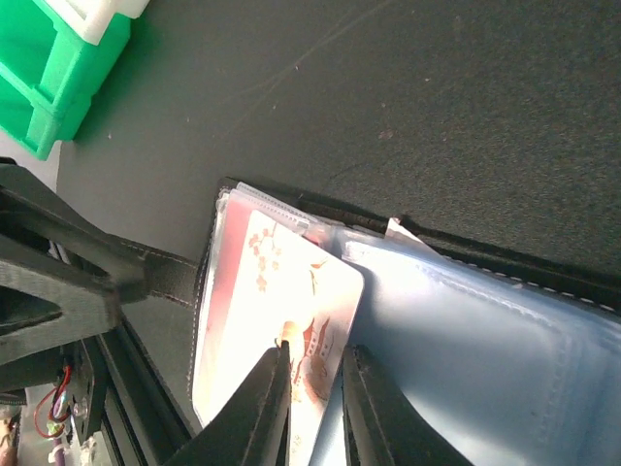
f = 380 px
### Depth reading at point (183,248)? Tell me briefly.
Roughly 0.196 meters.

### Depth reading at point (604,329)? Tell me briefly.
Roughly 0.063 meters.

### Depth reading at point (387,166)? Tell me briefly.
Roughly 0.101 meters.

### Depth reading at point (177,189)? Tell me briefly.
Roughly 0.206 meters.

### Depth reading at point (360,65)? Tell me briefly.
Roughly 0.110 meters.

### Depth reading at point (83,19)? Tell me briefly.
Roughly 0.236 meters.

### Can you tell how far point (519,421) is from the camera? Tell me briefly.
0.071 meters, roughly.

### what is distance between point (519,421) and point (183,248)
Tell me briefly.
The distance is about 0.165 meters.

